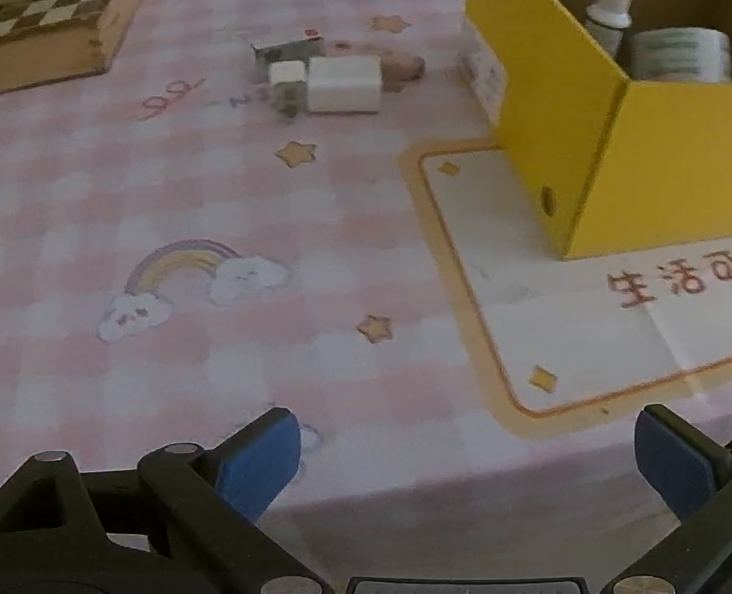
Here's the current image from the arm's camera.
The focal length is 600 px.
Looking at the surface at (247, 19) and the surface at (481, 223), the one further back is the surface at (247, 19).
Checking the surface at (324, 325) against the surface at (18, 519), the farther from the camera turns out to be the surface at (324, 325).
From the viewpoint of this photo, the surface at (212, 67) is 0.455m away.
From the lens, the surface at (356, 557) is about 0.262m away.
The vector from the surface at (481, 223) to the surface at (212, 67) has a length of 0.265m.
